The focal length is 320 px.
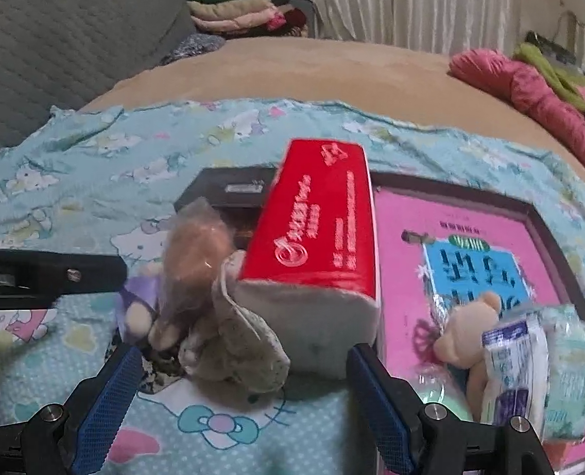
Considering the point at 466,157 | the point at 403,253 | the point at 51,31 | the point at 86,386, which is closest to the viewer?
the point at 86,386

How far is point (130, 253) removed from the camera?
28.3cm

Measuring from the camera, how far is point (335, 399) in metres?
0.187

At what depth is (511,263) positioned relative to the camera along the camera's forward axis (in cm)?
27.5

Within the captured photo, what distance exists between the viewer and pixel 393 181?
1.094 feet

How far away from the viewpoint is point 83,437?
0.183 ft

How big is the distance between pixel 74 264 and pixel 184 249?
0.072m

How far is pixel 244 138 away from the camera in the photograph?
1.597ft

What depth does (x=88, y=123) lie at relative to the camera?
548 mm

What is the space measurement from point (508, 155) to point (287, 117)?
1.407 feet

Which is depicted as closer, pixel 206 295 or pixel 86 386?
pixel 86 386

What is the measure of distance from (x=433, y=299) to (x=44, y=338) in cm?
32.8

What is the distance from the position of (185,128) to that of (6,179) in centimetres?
33.6

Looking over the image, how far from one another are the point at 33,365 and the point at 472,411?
1.064 ft

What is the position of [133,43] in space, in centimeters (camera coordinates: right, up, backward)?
(-59.1, 79.4, -97.6)

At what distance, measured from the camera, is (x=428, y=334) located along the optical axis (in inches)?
8.51

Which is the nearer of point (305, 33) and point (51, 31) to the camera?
point (51, 31)

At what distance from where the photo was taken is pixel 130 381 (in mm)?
93

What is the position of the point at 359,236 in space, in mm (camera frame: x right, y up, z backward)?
(38, 1, -177)

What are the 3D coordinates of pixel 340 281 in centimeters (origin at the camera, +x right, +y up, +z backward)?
(2.3, -2.1, -15.1)

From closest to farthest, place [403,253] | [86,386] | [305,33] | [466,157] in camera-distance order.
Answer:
[86,386], [403,253], [466,157], [305,33]

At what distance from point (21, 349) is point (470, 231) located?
450 mm

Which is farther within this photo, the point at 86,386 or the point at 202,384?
the point at 202,384
